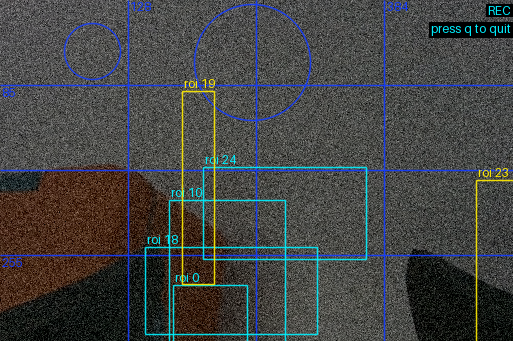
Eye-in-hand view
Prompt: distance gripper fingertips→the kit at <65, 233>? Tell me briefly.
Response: Estimated at 0.181 m.

